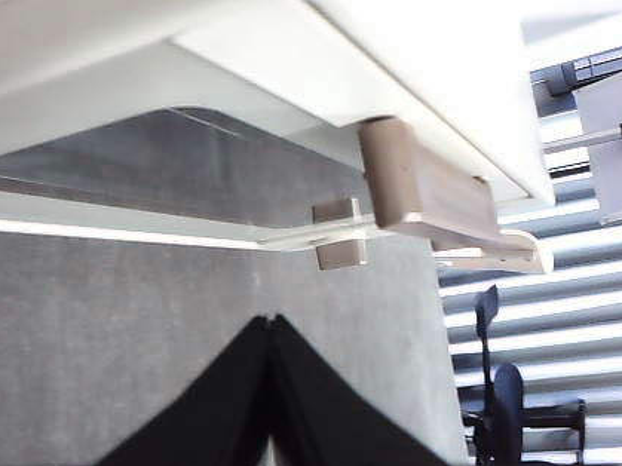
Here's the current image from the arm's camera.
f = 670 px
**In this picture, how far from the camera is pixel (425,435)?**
Roughly 792 millimetres.

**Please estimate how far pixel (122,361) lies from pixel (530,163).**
Roughly 223 millimetres.

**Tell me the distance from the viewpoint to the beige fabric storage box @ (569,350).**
No beige fabric storage box in view, so I can't say.

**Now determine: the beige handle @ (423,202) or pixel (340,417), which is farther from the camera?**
The beige handle @ (423,202).

